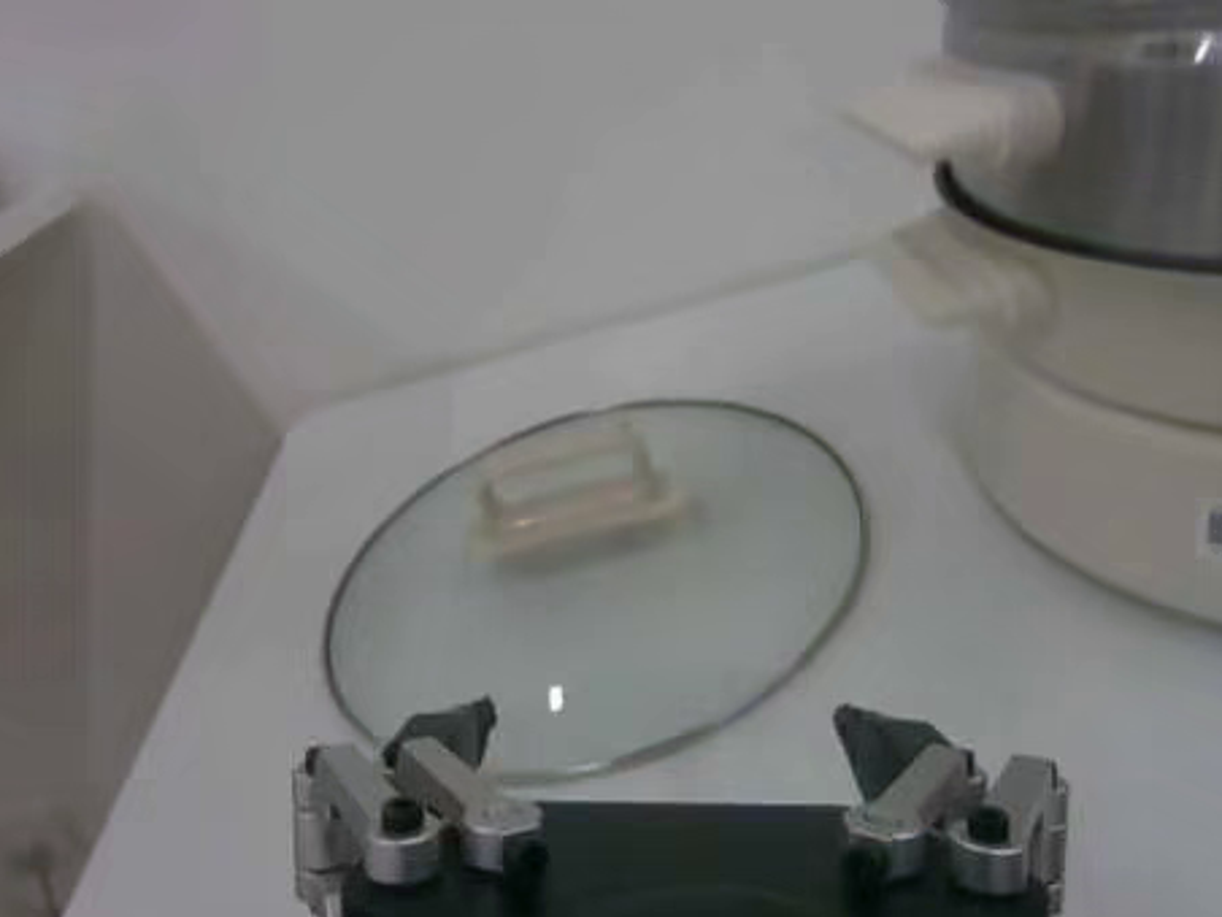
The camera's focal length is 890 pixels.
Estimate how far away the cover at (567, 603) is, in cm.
43.9
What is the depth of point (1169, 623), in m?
0.341
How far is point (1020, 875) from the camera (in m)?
0.142
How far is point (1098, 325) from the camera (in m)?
0.292
